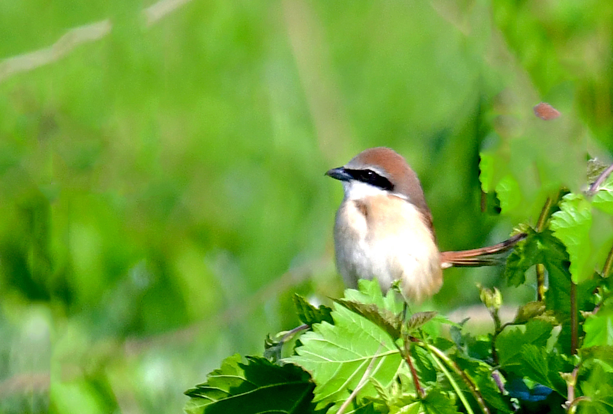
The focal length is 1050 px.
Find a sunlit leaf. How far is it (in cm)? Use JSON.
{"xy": [575, 233], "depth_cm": 42.2}
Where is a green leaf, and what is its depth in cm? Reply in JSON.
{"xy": [550, 261], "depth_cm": 44.9}
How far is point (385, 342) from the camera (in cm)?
43.1
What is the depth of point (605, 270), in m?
0.444
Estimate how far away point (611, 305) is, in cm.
42.8
